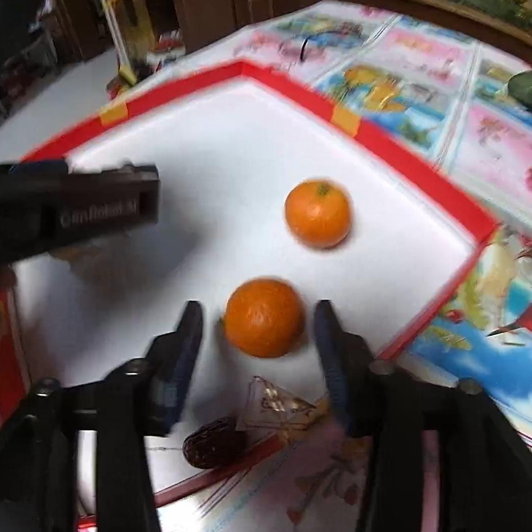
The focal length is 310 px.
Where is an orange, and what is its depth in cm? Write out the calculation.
Pixel: (264, 316)
Edge pixels: (226, 307), (303, 328)
Apparent size = √((303 - 226)² + (328 - 307)²) = 80 px
Real size ≈ 2.9 cm
Distance = focal length × real size / apparent size = 310 × 2.9 / 80 = 11.2 cm
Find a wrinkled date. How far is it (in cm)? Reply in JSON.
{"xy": [216, 445], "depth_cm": 9.4}
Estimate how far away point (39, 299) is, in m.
0.151
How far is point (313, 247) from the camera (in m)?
0.152
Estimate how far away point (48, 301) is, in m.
0.150
